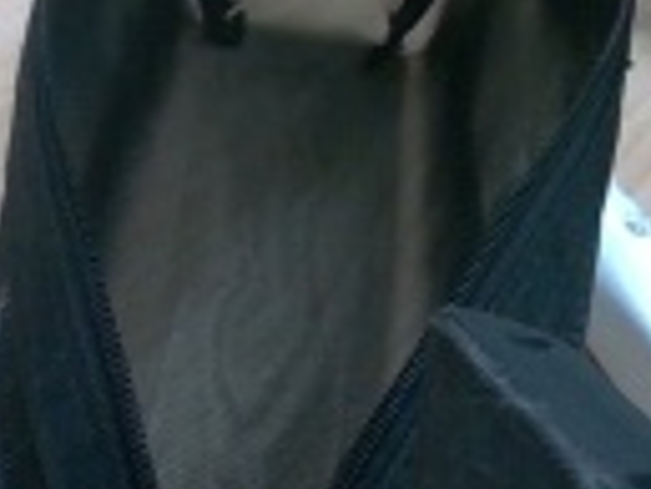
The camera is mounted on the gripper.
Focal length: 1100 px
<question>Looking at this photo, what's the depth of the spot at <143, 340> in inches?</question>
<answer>8.7</answer>
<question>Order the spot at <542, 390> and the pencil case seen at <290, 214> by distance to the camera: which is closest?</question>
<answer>spot at <542, 390></answer>
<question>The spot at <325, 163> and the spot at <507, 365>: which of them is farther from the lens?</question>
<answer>spot at <325, 163></answer>
